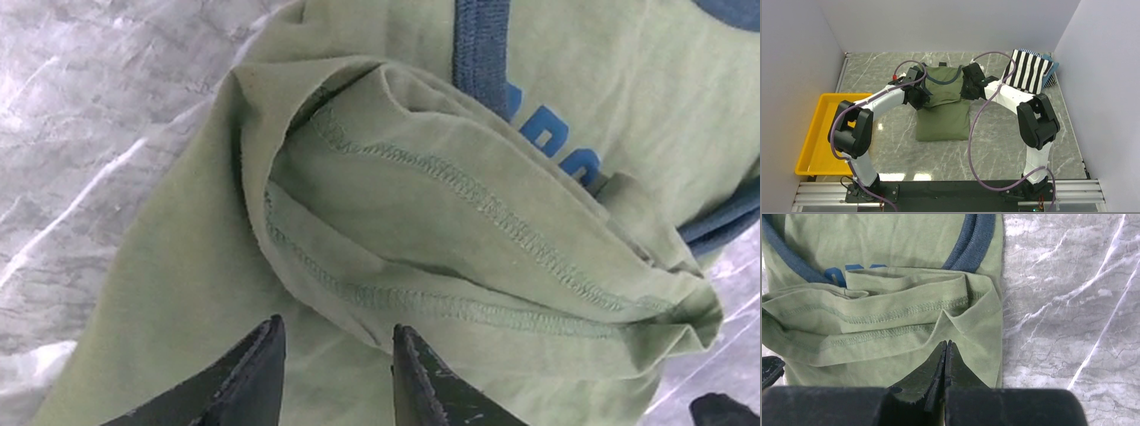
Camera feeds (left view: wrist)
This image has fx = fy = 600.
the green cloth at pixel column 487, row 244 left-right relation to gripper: right
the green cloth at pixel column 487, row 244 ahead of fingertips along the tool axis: 4.5 cm
